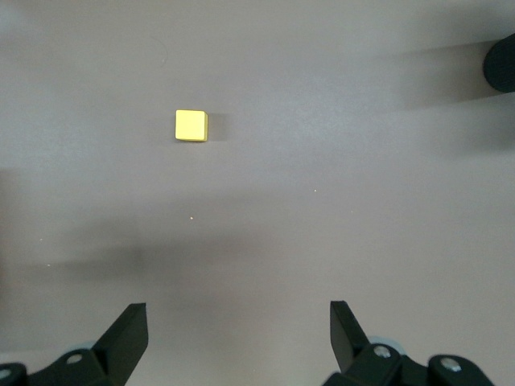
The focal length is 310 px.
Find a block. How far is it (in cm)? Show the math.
Pixel: (191, 127)
Opposite edges: (175, 125), (208, 125)
Size in pixels = 208 − 175 = 33 px
Physical size ≈ 5.7 cm
Distance from the camera = focal length × physical size ÷ size in pixels = 310 × 5.7 ÷ 33 = 53.5 cm
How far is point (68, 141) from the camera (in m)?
0.60
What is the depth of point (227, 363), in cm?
65.0
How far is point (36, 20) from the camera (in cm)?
57.2
